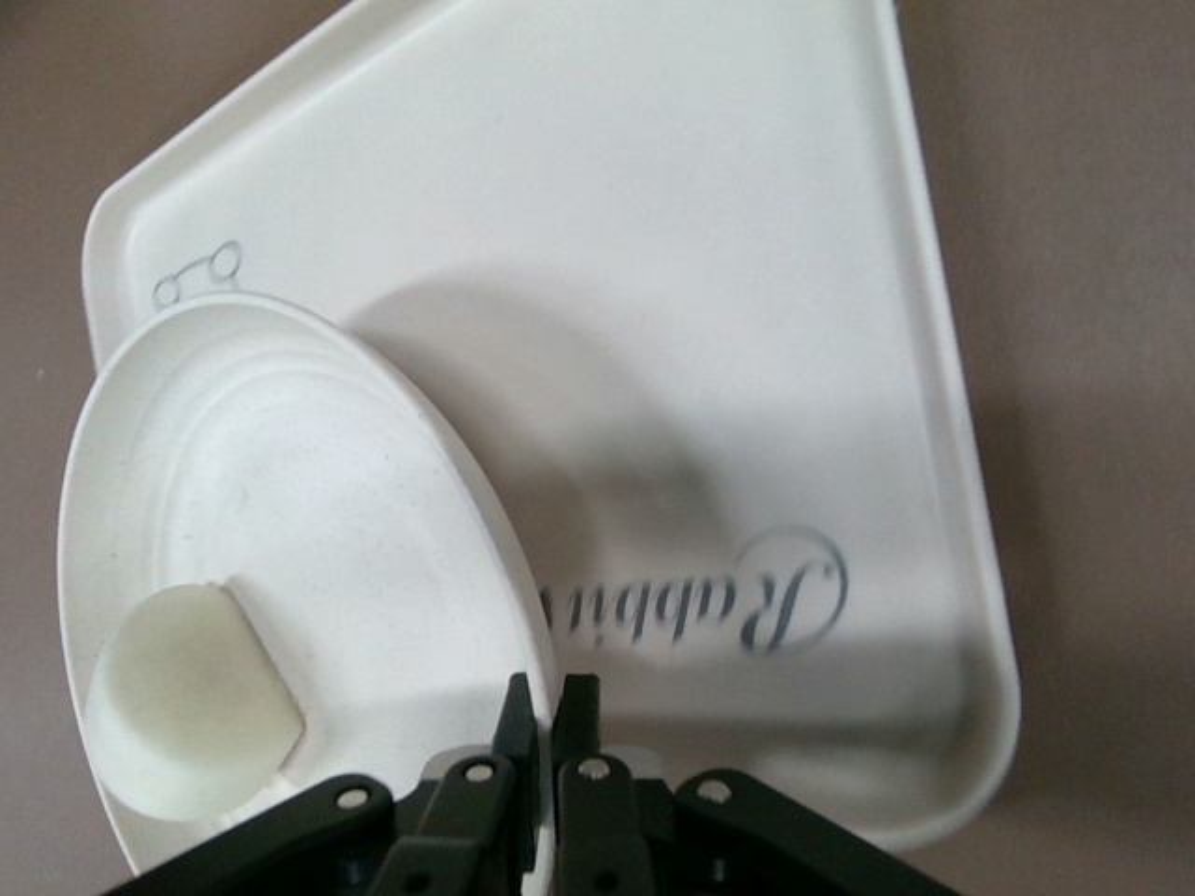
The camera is 15.5 cm above the work surface.
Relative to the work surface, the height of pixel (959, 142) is 0.0 cm.
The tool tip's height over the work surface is 2.6 cm.
